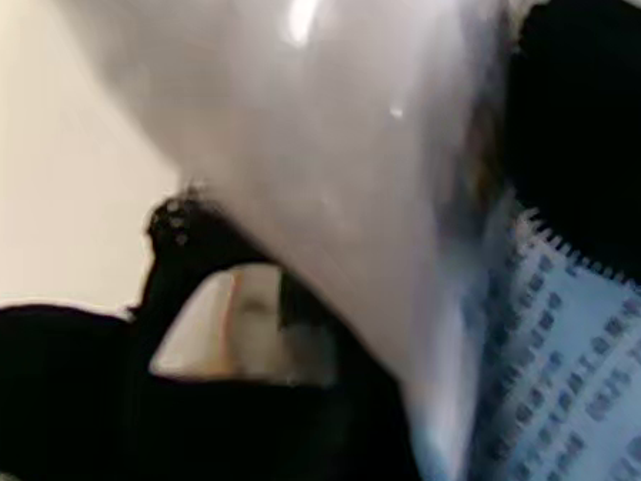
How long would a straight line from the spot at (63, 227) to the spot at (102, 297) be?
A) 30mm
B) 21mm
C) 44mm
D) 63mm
D)
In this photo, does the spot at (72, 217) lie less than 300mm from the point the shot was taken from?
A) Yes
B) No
B)
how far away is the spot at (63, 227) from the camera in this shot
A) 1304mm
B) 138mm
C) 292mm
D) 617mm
D)
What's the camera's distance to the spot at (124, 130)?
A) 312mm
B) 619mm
B)
